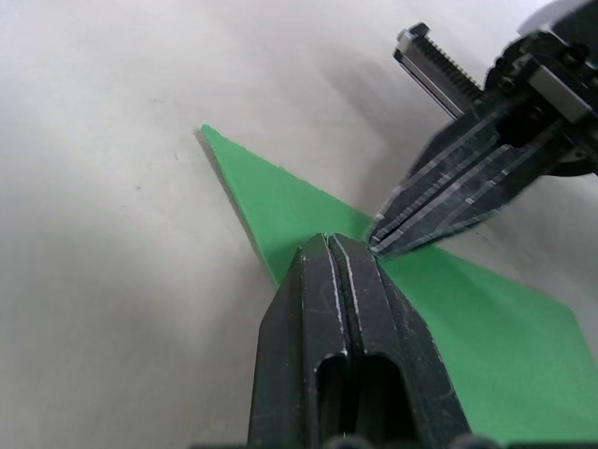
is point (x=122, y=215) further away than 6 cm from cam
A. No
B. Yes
B
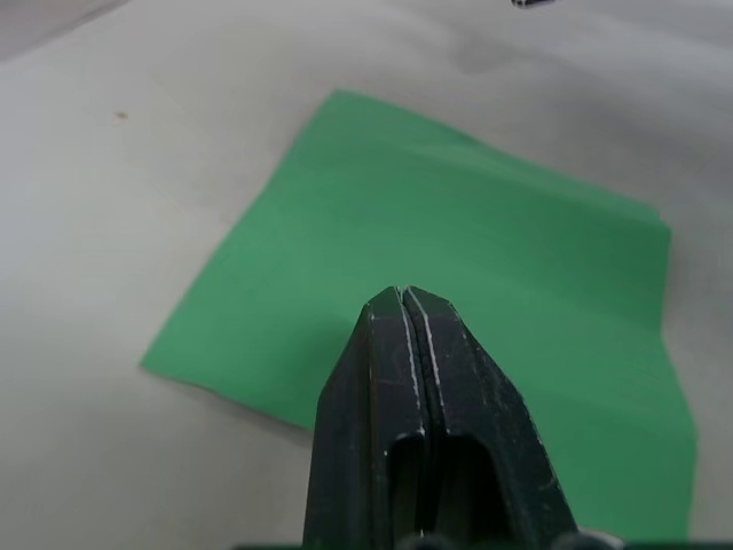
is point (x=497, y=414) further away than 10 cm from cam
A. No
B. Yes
A
